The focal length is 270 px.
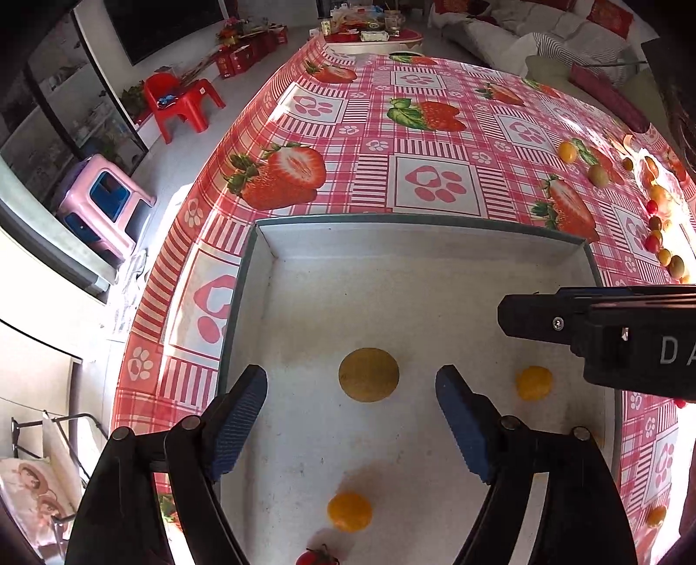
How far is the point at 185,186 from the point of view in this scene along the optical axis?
1.077 meters

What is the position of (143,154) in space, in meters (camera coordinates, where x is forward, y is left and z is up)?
(1.233, 1.421, 0.983)

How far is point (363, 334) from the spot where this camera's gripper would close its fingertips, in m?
0.021

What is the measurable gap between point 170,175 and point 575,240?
65.89 inches

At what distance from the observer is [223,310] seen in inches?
5.94

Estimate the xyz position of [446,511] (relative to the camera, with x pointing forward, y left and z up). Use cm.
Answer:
(9.9, -5.0, -11.1)

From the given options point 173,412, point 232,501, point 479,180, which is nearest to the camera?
point 232,501

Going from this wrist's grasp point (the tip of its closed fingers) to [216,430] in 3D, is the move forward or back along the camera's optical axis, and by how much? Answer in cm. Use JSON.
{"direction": "back", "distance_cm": 6.2}

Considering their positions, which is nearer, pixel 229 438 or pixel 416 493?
pixel 229 438

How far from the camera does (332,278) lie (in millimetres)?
159

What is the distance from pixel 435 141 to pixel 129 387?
0.970 ft

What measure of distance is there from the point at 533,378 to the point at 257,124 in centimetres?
27.4

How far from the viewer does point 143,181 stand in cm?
117.2

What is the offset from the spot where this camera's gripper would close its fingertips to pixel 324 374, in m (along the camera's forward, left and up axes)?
(0.006, 0.014, -0.006)

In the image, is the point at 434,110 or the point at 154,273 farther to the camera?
the point at 434,110

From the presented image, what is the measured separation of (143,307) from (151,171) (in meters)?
1.784

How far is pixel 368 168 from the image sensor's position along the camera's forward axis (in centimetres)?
20.1

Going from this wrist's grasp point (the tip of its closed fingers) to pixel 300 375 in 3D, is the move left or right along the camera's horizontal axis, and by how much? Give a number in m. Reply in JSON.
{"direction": "left", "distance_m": 0.026}

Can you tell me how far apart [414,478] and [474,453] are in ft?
0.196

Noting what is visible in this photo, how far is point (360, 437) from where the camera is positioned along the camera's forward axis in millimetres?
121

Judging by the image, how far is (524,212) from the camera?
6.86 inches

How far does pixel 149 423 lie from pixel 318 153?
0.240 m

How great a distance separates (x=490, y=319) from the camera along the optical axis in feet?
0.461

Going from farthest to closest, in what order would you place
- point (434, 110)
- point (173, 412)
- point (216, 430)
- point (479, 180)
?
1. point (434, 110)
2. point (479, 180)
3. point (173, 412)
4. point (216, 430)

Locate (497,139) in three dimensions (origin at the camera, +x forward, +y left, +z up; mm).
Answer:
(215, -155, 166)

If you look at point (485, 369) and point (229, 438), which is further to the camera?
point (485, 369)

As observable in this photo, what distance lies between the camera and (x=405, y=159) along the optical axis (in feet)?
0.671
